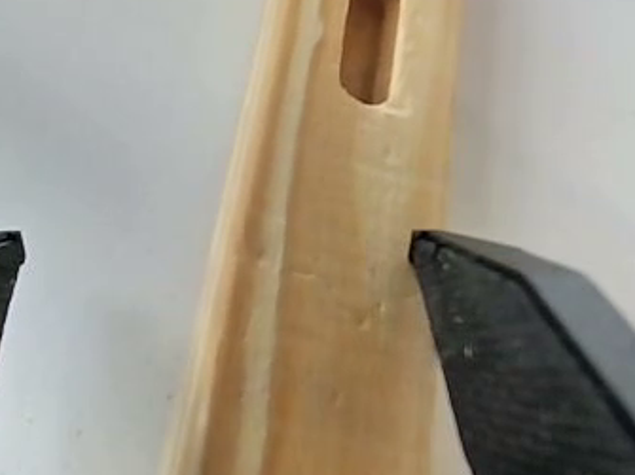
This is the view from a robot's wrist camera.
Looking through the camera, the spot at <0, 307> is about 86 mm away.
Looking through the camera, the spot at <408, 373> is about 96 mm away.
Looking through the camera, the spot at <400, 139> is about 107 mm away.
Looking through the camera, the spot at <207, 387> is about 80 mm away.
